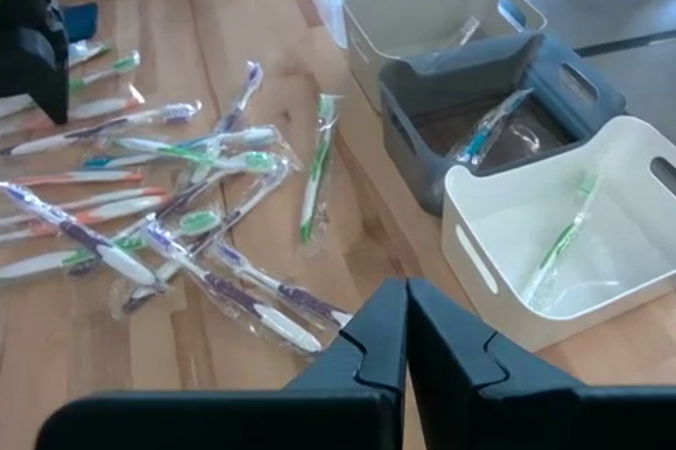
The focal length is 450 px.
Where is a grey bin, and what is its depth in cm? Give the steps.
Position in the image: (435, 103)
Edge pixels: (389, 151), (579, 57)
Apparent size = √((579 − 389)² + (151 − 57)²) = 212 px
Real size ≈ 20.6 cm
Distance = focal length × real size / apparent size = 450 × 20.6 / 212 = 43.7 cm
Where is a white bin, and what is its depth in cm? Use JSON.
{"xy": [649, 241], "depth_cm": 38.9}
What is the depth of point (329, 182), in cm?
43.1
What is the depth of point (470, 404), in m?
0.06
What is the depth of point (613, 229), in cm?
39.8
